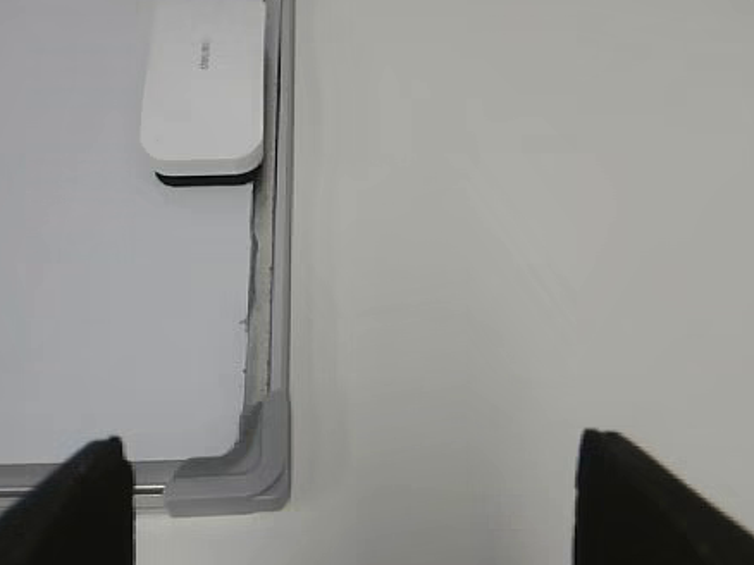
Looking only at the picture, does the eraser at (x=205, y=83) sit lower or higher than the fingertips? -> Higher
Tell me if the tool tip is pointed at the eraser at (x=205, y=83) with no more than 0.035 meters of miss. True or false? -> False
